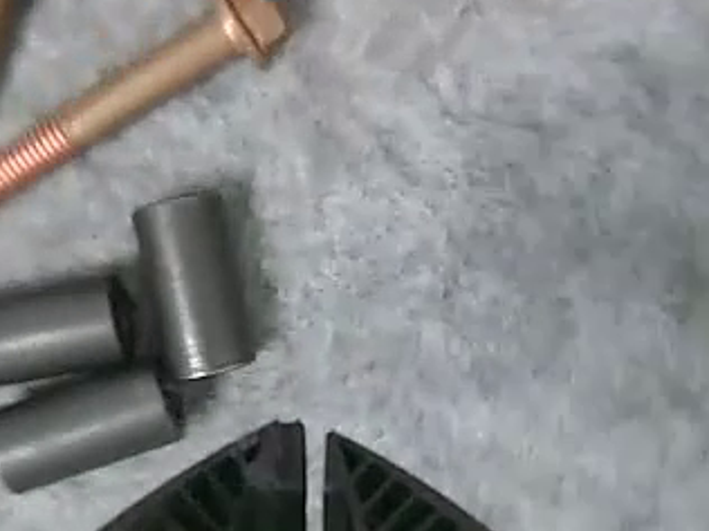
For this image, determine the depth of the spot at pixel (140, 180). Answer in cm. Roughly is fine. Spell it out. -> Twenty-one centimetres
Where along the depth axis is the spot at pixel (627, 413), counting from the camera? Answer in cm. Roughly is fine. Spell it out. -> Twenty-one centimetres
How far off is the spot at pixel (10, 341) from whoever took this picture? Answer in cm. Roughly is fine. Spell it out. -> Nineteen centimetres
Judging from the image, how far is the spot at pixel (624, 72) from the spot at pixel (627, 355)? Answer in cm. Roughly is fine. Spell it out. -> Six centimetres
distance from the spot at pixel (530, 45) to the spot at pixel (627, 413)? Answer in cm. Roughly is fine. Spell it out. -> Eight centimetres
